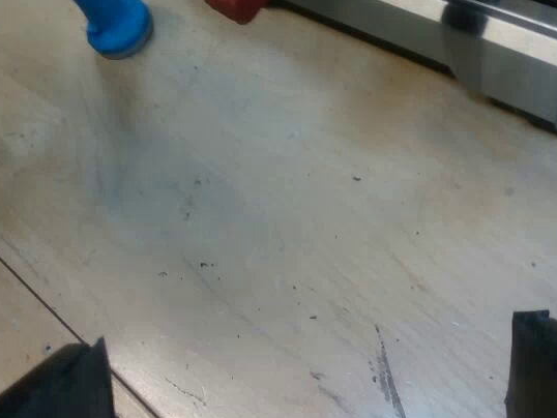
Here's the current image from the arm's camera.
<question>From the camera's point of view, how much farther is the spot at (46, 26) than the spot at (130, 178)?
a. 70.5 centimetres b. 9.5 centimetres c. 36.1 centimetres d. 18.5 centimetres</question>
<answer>b. 9.5 centimetres</answer>
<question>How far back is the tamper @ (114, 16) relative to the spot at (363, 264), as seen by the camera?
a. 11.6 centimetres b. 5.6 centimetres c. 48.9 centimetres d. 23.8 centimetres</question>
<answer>a. 11.6 centimetres</answer>
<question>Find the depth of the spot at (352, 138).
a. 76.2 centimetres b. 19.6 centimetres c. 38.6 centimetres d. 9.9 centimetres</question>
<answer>c. 38.6 centimetres</answer>
